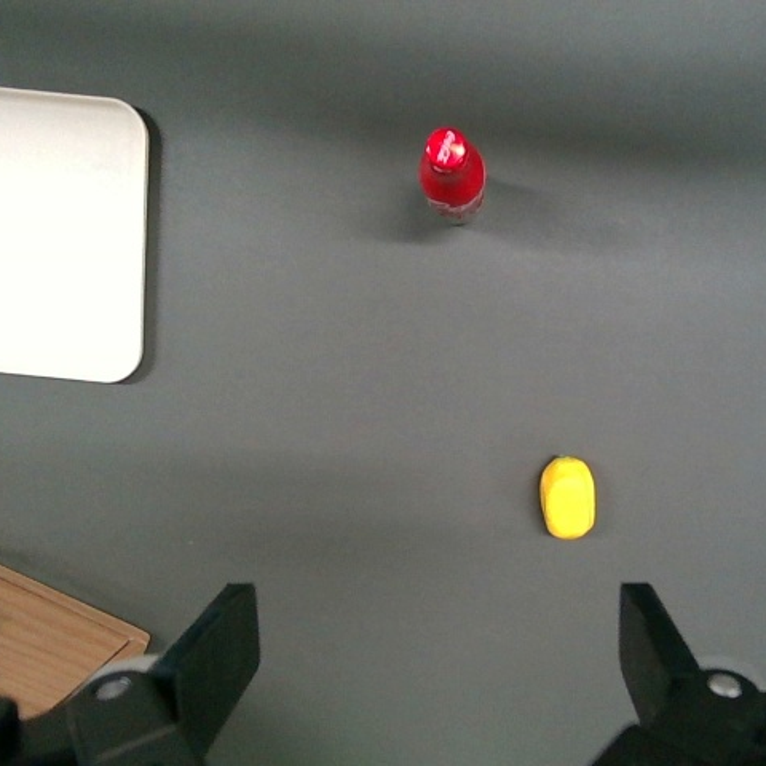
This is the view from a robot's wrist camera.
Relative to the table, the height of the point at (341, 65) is 0.000 metres.
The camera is 0.594 metres above the table.
